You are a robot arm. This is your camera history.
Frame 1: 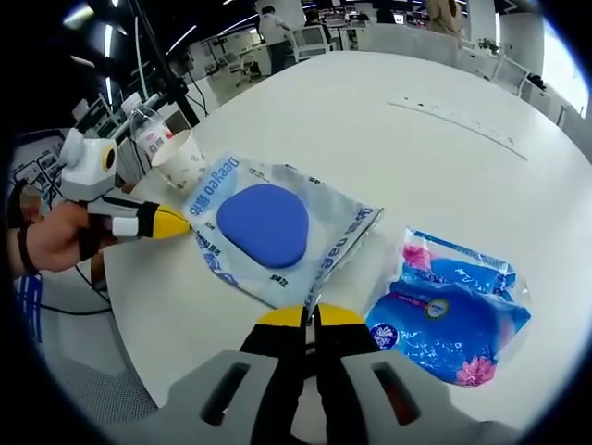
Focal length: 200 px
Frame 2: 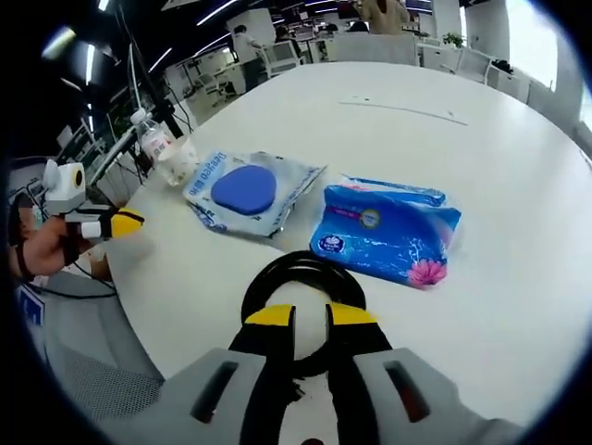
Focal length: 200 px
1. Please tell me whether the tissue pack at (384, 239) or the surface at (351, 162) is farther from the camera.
Out of the tissue pack at (384, 239) and the surface at (351, 162), the one further from the camera is the surface at (351, 162).
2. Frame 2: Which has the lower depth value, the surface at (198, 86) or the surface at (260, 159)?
Checking the surface at (198, 86) against the surface at (260, 159), the one with less depth is the surface at (260, 159).
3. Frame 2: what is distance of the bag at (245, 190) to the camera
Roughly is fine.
Measured from the camera, the bag at (245, 190) is 250 millimetres away.
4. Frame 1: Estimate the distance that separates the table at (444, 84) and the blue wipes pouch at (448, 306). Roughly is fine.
In the real scene, the table at (444, 84) and the blue wipes pouch at (448, 306) are separated by 547 millimetres, point to point.
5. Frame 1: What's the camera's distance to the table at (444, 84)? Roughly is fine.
Along the camera's viewing axis, the table at (444, 84) is 328 millimetres out.
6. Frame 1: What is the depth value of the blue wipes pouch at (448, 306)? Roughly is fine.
Seen from the camera, the blue wipes pouch at (448, 306) lies at a depth of 98 millimetres.
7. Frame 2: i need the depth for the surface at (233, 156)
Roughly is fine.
The range from the camera to the surface at (233, 156) is 305 millimetres.
